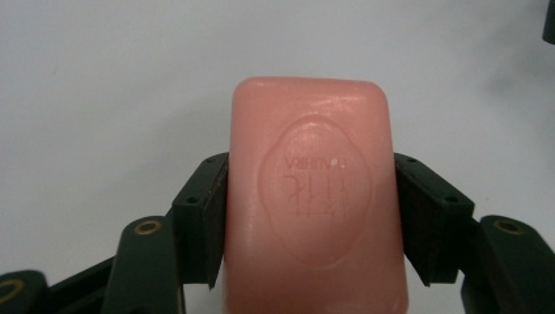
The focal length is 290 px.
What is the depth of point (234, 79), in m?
0.170
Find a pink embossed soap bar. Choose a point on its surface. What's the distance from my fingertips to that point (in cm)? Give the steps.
Where the fingertips would meet: at (301, 176), depth ≈ 11.4 cm
Pink embossed soap bar: at (313, 258), depth ≈ 6.8 cm
Ahead = object depth − fingertip depth = 6.8 − 11.4 = -4.6 cm
Right of the fingertips ≈ -0.1 cm
Down from the fingertips ≈ 1.7 cm
Straight-line distance = √(ahead² + right² + down²) = √((-4.6)² + (-0.1)² + 1.7²) = 4.9 cm
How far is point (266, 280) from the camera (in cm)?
6.7
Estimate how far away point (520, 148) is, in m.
0.167
